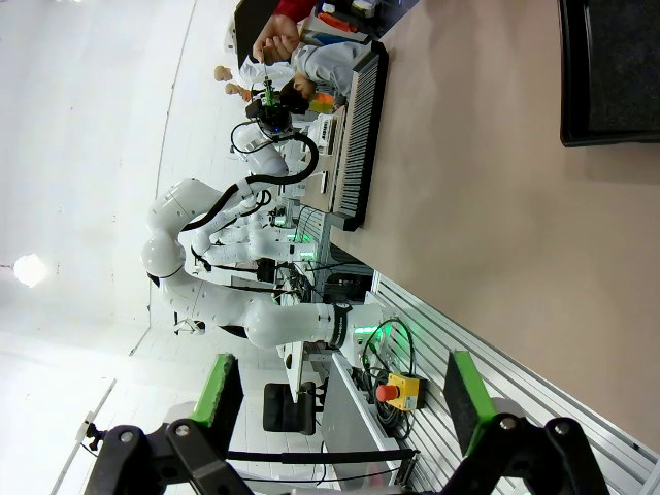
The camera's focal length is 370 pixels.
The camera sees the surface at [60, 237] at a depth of 429 cm.
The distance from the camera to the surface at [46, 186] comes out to 404 cm.
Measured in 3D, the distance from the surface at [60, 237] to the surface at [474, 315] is 560 cm.
